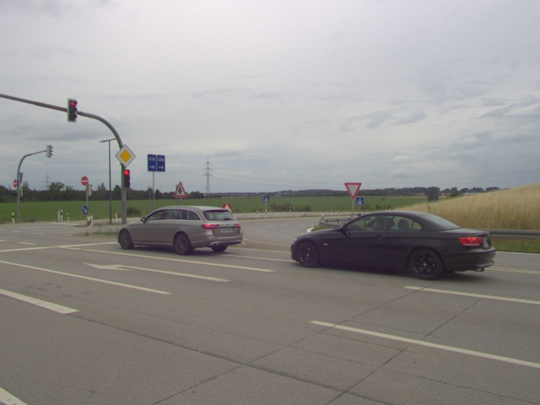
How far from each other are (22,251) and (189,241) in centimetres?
639

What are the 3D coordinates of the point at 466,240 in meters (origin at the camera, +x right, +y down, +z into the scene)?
(3.75, 0.72, 8.89)

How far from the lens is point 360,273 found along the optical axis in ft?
32.9

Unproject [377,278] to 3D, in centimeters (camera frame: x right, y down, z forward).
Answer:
(216, 151, 925)

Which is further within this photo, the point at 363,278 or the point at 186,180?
the point at 186,180

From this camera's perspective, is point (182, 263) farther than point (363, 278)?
Yes

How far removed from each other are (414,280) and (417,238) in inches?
32.9

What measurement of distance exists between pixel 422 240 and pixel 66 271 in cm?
788

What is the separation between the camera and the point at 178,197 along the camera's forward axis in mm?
28306

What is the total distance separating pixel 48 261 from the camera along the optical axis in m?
11.8

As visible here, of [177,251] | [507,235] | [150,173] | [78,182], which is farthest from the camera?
[78,182]

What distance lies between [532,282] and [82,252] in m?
12.5

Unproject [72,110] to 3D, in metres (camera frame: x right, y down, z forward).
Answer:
(-9.04, -4.07, 19.51)

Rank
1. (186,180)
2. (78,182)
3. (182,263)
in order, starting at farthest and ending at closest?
1. (78,182)
2. (186,180)
3. (182,263)

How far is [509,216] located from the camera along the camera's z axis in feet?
75.6

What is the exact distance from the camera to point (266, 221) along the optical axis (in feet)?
180

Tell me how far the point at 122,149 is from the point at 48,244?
20.1 ft

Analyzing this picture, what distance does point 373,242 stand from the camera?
9.86m

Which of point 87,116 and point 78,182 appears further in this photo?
point 78,182

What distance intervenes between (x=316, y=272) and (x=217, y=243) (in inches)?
158

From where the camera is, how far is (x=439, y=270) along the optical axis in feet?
29.8

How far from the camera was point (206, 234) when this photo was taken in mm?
12856

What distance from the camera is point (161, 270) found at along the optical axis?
10268mm
